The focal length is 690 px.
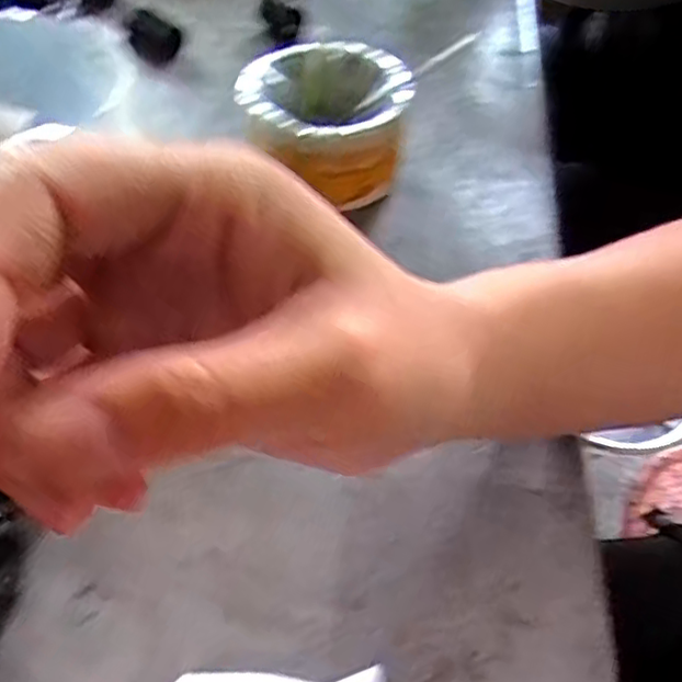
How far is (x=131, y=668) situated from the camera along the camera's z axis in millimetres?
230

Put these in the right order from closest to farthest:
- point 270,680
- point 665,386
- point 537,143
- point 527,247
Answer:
point 270,680 < point 665,386 < point 527,247 < point 537,143

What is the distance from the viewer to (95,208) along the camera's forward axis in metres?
0.121

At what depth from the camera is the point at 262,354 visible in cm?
12.3

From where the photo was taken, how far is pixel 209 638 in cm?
23.6

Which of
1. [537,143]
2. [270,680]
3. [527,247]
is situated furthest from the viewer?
[537,143]

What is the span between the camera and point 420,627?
0.238 m

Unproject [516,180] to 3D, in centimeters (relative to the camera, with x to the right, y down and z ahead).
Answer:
(9.6, -8.7, 37.4)

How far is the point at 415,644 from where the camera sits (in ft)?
0.771

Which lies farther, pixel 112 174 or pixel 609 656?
pixel 609 656

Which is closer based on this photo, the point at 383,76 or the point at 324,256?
the point at 324,256

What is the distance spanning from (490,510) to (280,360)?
0.563 feet

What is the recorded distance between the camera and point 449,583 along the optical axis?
0.814 ft

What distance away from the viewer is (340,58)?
37.8 centimetres

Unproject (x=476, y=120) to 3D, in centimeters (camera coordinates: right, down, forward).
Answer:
(8.4, -13.6, 42.5)

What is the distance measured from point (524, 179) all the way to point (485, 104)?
86 mm

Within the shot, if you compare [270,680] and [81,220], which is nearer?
[81,220]

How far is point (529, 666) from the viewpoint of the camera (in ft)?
0.760

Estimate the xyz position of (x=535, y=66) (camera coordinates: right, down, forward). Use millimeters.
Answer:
(129, -182, 458)

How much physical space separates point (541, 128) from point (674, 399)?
0.711ft

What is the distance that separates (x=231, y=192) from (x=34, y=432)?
5.6 centimetres

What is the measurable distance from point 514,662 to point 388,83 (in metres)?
0.282
